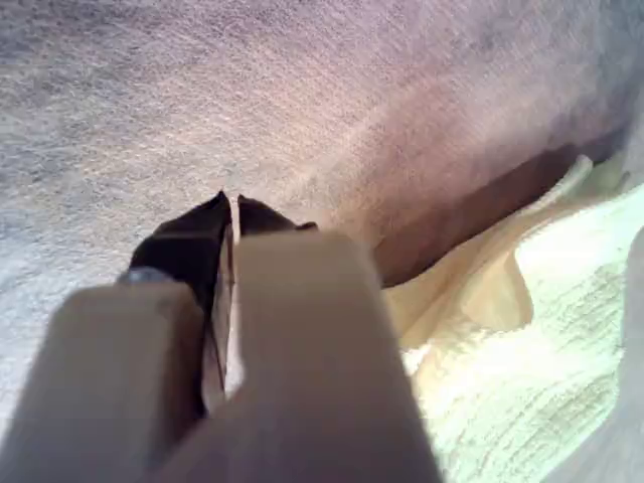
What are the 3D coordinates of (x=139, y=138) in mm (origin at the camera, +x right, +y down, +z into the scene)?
(-26, -18, 85)

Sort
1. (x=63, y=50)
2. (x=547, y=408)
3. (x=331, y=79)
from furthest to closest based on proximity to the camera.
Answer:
(x=547, y=408) > (x=331, y=79) > (x=63, y=50)

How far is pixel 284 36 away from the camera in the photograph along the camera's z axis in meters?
0.093

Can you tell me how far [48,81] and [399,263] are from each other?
0.097 m

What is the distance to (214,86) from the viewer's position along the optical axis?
0.291 ft

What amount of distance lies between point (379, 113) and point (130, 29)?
5.7cm

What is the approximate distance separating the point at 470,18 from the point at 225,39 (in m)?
0.066

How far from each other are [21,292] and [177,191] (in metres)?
0.030

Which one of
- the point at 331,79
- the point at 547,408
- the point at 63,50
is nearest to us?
the point at 63,50

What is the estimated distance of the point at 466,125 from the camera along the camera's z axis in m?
0.138

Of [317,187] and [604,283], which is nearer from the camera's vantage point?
[317,187]

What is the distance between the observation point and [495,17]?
129 millimetres

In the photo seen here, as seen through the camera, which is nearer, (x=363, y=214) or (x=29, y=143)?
(x=29, y=143)

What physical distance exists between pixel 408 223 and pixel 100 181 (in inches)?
3.20

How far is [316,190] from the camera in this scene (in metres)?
0.113

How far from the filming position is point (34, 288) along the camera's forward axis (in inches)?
3.31

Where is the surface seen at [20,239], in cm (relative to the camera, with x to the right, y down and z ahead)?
(-4.3, -0.1, 8.0)

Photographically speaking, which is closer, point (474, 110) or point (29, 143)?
point (29, 143)

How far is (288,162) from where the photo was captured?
105 mm

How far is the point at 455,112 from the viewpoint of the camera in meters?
0.133

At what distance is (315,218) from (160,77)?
0.046 meters

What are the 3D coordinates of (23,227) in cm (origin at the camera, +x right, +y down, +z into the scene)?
(-4.2, -0.3, 8.0)

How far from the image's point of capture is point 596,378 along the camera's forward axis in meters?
0.236
